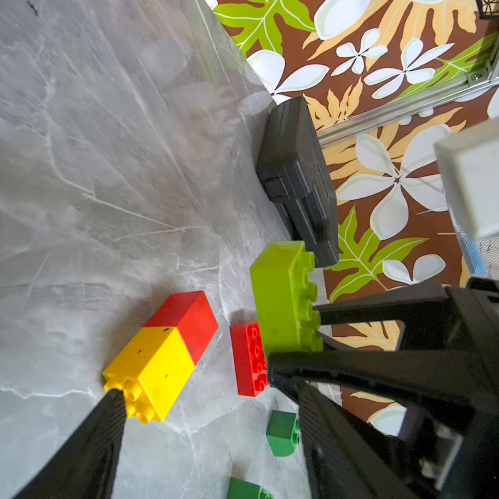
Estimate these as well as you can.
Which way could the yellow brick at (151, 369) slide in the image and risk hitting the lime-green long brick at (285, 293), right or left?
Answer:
Right
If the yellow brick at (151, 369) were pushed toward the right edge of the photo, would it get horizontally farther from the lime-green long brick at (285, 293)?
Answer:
No
